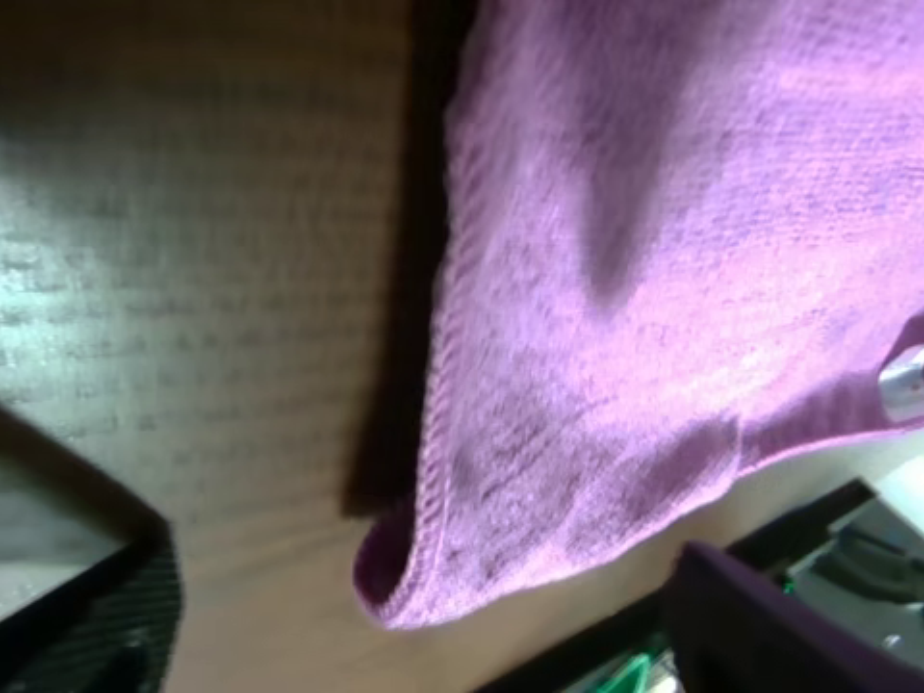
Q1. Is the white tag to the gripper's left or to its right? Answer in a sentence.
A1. Relative to the end effector, the white tag falls on the right.

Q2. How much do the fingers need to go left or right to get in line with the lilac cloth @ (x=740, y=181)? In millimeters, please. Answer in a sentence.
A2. The left/right displacement of the lilac cloth @ (x=740, y=181) relative to the tool tip is 54 mm right.

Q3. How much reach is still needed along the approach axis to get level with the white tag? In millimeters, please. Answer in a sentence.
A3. In the pointing direction, the distance still to close between the jaws and the white tag is 139 mm.

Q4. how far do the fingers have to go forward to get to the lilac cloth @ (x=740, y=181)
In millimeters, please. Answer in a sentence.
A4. Along the gripper's pointing direction, the lilac cloth @ (x=740, y=181) lies ahead of the fingertips by 33 mm.

